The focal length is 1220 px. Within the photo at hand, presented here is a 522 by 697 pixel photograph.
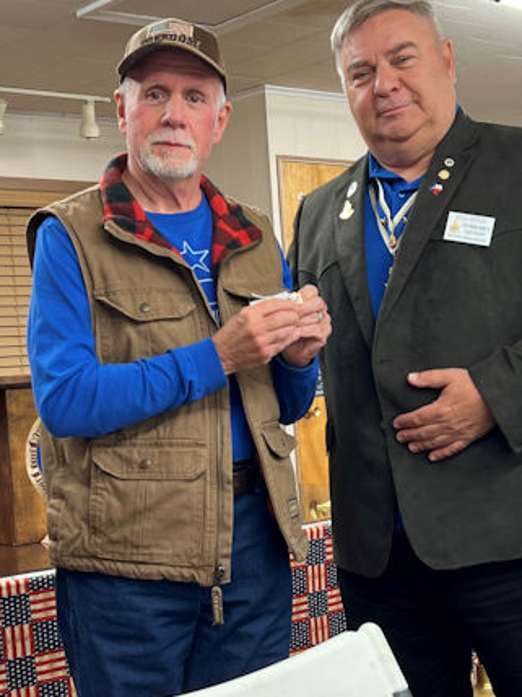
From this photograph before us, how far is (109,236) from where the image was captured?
195cm

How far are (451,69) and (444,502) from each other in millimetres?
786

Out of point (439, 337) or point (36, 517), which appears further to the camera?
point (36, 517)

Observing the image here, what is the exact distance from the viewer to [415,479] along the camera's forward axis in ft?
6.63

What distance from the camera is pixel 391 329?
207 centimetres

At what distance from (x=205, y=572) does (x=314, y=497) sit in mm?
2145

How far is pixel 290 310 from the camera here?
1.88 meters

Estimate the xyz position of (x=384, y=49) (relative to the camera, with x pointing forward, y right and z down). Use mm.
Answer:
(2106, 213, -512)

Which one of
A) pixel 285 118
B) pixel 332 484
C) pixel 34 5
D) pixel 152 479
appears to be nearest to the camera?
pixel 152 479

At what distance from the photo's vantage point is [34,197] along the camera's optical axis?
8454mm

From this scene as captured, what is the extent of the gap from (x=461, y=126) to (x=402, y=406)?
513mm

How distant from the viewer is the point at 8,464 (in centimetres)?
323

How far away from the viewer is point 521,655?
2003 millimetres

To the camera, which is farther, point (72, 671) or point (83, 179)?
point (83, 179)

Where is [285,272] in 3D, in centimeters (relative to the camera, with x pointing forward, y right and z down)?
(217, 4, -13)

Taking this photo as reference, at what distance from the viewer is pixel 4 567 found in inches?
120

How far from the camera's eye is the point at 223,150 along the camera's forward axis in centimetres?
807

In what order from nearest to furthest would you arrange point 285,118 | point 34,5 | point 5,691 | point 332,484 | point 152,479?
point 152,479 → point 332,484 → point 5,691 → point 34,5 → point 285,118

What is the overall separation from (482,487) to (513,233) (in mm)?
431

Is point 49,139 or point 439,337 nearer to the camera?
point 439,337

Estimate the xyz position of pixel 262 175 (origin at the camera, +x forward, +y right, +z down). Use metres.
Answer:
(7.71, 0.01, -1.09)

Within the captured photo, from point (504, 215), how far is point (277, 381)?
1.57 ft

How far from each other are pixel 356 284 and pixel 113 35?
4.42m
